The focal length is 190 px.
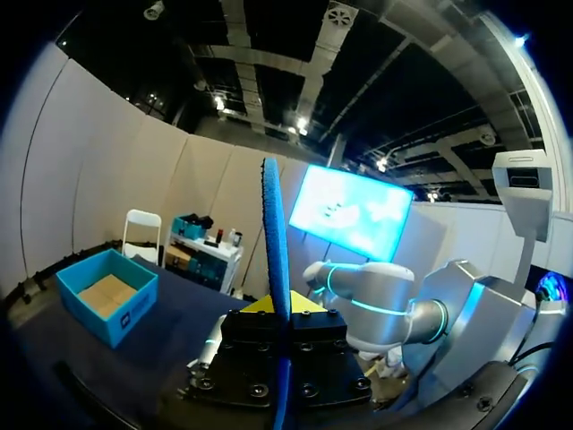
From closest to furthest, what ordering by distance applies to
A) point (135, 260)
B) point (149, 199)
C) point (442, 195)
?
point (135, 260)
point (149, 199)
point (442, 195)

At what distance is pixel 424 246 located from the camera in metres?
2.013

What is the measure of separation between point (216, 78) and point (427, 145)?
6.412 meters

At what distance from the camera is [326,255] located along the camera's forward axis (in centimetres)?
212.9

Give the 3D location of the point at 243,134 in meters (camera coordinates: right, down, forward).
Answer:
(-1.612, -3.254, 6.656)

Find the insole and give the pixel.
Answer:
(272,232)

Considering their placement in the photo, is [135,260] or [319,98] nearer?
[135,260]

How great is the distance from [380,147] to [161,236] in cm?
616.0

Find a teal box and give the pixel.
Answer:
[106, 301]

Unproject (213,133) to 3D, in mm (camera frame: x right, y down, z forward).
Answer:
(-2827, -3382, 6576)

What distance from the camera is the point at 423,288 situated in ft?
1.461

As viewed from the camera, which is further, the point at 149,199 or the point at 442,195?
the point at 442,195

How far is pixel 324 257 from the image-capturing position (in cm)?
213.6

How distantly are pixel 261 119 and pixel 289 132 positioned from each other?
1.089m

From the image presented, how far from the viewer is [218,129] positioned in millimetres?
6580

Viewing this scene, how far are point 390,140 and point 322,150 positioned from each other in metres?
2.642

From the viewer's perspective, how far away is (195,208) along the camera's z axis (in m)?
2.409

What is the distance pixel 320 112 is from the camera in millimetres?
4727

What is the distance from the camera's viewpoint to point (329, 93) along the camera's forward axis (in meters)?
3.883
